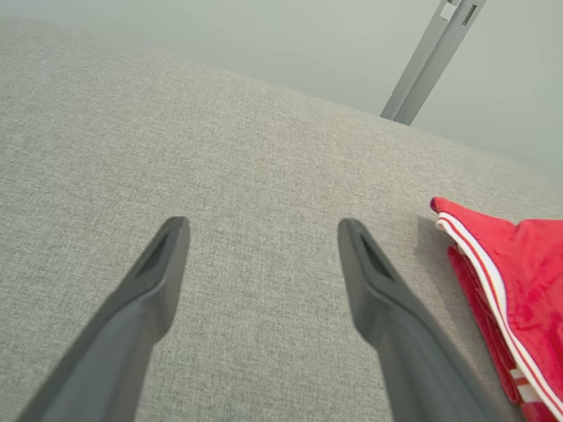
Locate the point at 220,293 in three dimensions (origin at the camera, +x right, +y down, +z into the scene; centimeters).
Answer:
(-3.1, 4.3, 19.1)

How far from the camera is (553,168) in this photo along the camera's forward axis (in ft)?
2.835

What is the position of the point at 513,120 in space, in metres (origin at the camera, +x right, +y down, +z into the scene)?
(0.482, -0.190, 0.800)

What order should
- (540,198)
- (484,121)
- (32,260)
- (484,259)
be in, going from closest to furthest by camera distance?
(32,260), (484,259), (540,198), (484,121)

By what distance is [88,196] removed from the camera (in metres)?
0.207

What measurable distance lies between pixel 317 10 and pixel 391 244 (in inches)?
21.89

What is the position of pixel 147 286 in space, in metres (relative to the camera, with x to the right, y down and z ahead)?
(-0.028, 0.016, 0.075)

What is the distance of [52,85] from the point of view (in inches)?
11.12

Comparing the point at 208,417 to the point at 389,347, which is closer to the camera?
the point at 389,347

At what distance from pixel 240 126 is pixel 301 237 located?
0.131 meters

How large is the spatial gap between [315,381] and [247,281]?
6.0 cm

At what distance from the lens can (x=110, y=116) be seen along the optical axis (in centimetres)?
27.0

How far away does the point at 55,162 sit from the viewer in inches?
8.58

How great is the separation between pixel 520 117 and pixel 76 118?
0.848 m

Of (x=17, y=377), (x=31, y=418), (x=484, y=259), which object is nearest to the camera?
(x=31, y=418)

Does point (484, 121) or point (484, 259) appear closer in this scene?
point (484, 259)

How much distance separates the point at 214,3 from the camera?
0.653m

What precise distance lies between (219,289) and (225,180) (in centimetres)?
9.0

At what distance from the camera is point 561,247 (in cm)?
24.8

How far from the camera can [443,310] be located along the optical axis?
23.3cm

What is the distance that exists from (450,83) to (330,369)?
72.9 cm

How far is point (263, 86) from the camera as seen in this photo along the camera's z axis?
42.5 cm

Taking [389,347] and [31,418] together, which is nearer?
[31,418]
